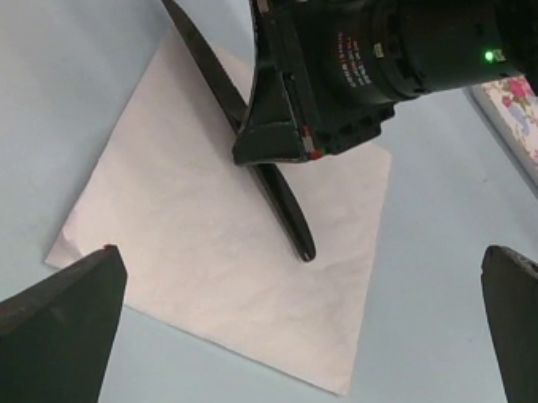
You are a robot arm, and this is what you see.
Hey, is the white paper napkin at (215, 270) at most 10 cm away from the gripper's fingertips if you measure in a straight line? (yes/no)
No

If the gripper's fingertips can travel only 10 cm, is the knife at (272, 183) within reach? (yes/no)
No

